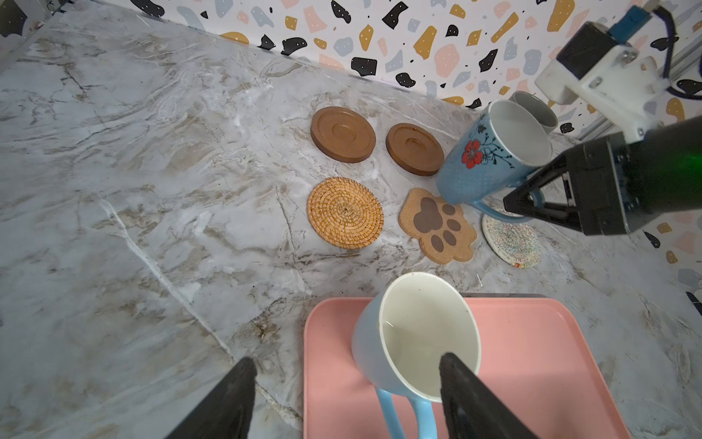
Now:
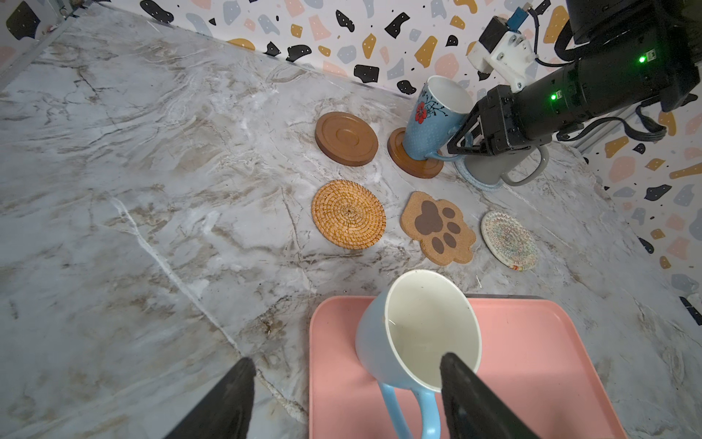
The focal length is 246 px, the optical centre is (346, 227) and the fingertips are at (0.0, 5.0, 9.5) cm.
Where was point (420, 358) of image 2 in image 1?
[416, 365]
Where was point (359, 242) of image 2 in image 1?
[356, 241]
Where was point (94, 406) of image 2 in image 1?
[81, 415]
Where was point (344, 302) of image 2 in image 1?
[340, 304]
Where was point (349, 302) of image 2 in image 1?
[345, 304]
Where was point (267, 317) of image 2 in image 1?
[260, 320]
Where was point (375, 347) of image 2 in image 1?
[371, 352]
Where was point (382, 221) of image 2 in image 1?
[380, 220]
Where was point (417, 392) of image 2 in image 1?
[413, 400]
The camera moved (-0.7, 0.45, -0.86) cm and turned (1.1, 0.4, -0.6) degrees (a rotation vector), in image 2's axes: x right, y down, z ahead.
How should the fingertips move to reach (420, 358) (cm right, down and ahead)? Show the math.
Same point in image 1: (416, 365)
Lens distortion: small, but non-square pixels can throw off triangulation
Estimated depth ≈ 23.4 cm
Right of the camera ≈ 7.0 cm
Down from the camera ≈ 11.6 cm
From the fingertips = (right, down, depth) - fingertips = (7.0, 11.6, 23.4) - (0.0, 5.0, 9.5) = (7.0, 6.6, 13.9) cm
Between the fingers? no
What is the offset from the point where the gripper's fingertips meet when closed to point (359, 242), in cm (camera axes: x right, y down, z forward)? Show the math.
Same point in image 1: (356, 241)
Lens distortion: small
With the camera's turn undone = (356, 241) rotated by (-1.1, -0.4, 0.6) degrees = (354, 246)
Parallax in x = 354 - 359 = -5 px, too small to triangulate
Estimated depth ≈ 32.2 cm
Right of the camera ≈ 1.6 cm
Down from the camera ≈ 1.8 cm
From the fingertips = (right, down, depth) - fingertips = (1.6, 1.8, 32.2) - (0.0, 5.0, 9.5) = (1.6, -3.2, 22.7) cm
Between the fingers? no
